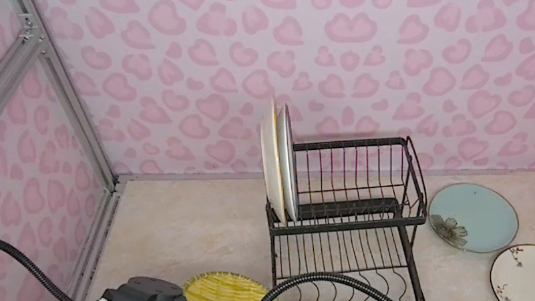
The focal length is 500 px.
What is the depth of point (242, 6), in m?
0.95
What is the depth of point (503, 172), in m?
1.26
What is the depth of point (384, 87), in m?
1.08
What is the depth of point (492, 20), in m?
0.97
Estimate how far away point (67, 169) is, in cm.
109.8
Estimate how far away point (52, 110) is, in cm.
103.0
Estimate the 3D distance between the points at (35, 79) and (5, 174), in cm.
21.2
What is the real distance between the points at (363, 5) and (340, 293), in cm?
55.6
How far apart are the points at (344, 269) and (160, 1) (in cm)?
62.3
